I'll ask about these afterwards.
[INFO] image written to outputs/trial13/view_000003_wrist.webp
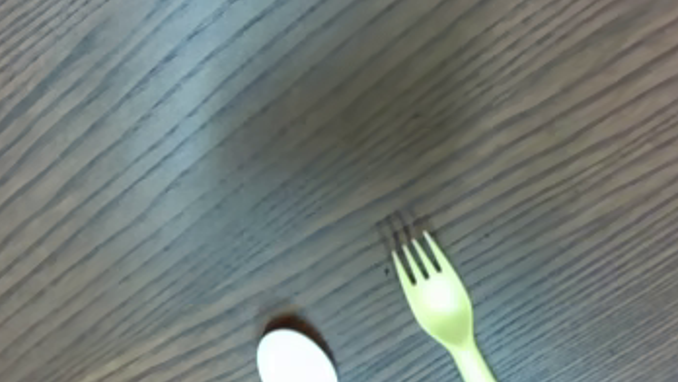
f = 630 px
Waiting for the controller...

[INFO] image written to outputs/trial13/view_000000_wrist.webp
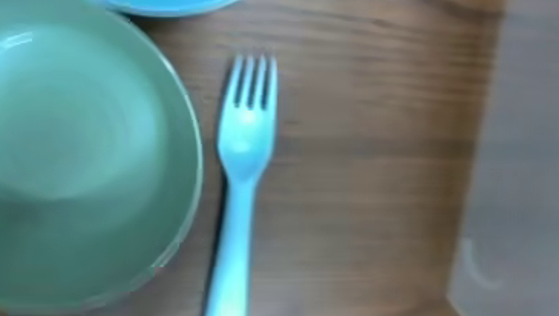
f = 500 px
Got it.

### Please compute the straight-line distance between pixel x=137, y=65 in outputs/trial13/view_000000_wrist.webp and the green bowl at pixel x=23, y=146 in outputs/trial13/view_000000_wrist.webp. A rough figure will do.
~63mm

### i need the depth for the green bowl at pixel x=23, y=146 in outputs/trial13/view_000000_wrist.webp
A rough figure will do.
~211mm

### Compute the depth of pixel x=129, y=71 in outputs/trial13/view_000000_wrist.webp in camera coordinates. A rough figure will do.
~206mm

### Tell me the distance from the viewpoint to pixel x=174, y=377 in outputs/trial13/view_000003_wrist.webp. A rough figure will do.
~292mm

